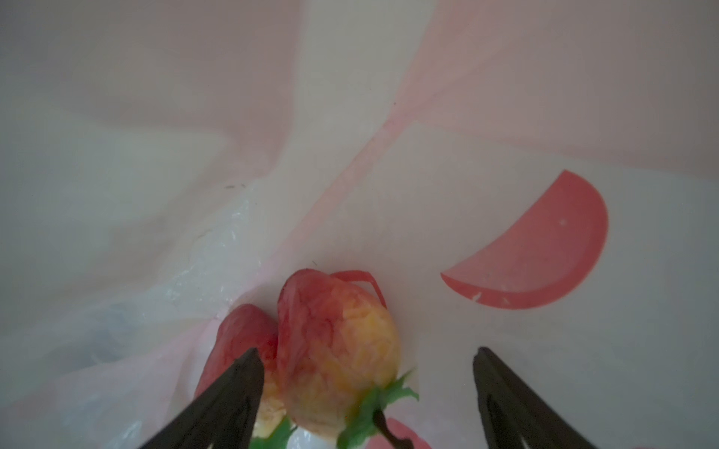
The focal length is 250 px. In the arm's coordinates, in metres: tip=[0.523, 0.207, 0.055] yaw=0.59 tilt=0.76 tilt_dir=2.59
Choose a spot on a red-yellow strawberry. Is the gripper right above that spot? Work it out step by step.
Red-yellow strawberry: pixel (334, 342)
Spot straight below the gripper: (364, 362)
Error right in the image ≈ -0.010 m
Error up in the image ≈ 0.007 m
Image right, in the arm's axes = (cos(yaw), sin(yaw)) = (cos(0.59), sin(0.59)) = (0.831, 0.556)
Image up, in the arm's axes = (-sin(yaw), cos(yaw)) = (-0.556, 0.831)
Move = error right × image right + error up × image up = -0.010 × (0.831, 0.556) + 0.007 × (-0.556, 0.831) = (-0.012, 0.000) m
New position = tip + move = (0.523, 0.207) + (-0.012, 0.000) = (0.511, 0.207) m
Distance to move = √((-0.012)² + 0.000²) = 0.012 m
Lined up (within 0.02 m)? 0.012 < 0.02, so yes
